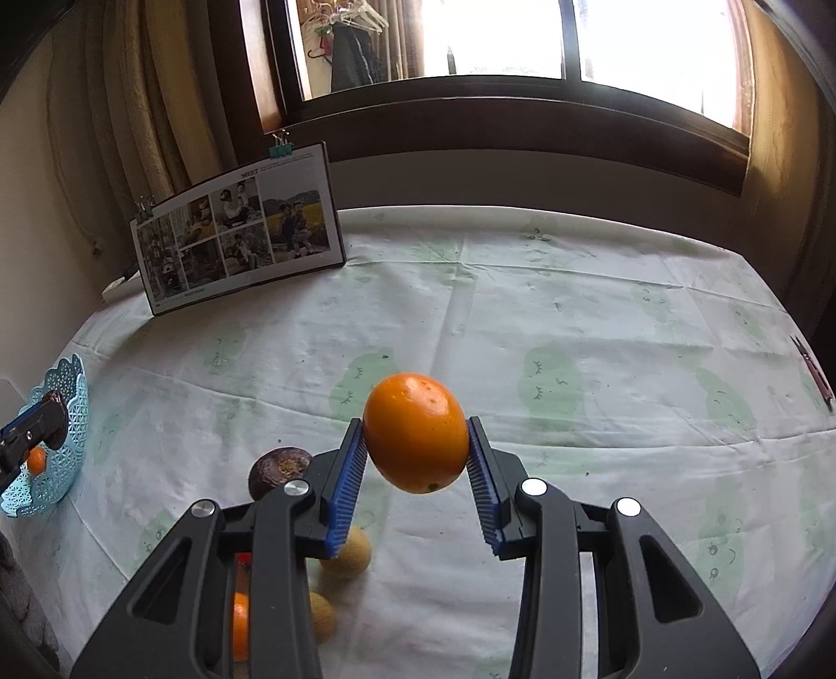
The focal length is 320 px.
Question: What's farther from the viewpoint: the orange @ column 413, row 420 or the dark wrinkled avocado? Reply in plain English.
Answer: The dark wrinkled avocado sits farther back.

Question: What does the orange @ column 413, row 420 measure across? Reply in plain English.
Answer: I'd estimate 1.3 inches.

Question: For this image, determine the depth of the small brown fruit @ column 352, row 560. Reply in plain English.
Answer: The small brown fruit @ column 352, row 560 sits about 4.6 inches away.

